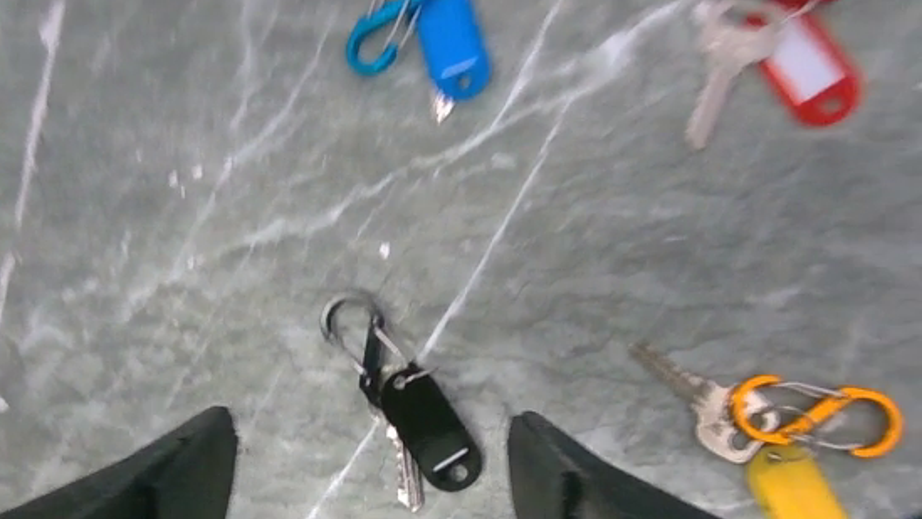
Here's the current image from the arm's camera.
Looking at the frame, which way is the yellow tag located at (x=785, y=481) from the red tag located at (x=811, y=74), up or down? -> Down
Looking through the camera, how would the red tag located at (x=811, y=74) have to move, left/right, up/down and forward/back, to end up at the silver key located at (x=733, y=46)? Report lengths in cm. -> Left 2.4 cm; up 1.2 cm; forward 0.5 cm
